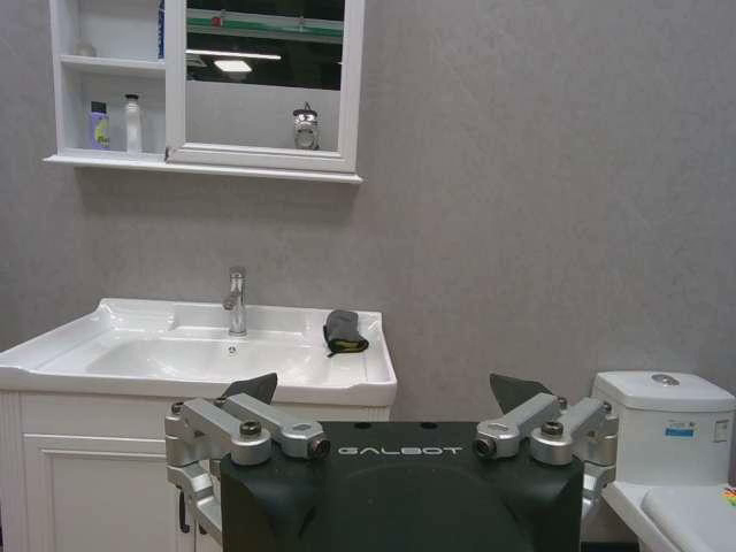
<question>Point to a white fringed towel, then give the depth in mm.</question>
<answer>I don't see the white fringed towel anywhere in the frame.</answer>
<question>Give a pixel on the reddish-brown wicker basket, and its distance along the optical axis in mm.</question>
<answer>I can't spot any reddish-brown wicker basket.</answer>
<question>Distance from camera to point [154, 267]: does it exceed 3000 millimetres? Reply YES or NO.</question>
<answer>NO</answer>
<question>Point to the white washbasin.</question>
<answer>[69, 360]</answer>
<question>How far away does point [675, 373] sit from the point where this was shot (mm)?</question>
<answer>It's about 1282 millimetres away.</answer>
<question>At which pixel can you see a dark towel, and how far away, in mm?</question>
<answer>[343, 331], 1141 millimetres</answer>
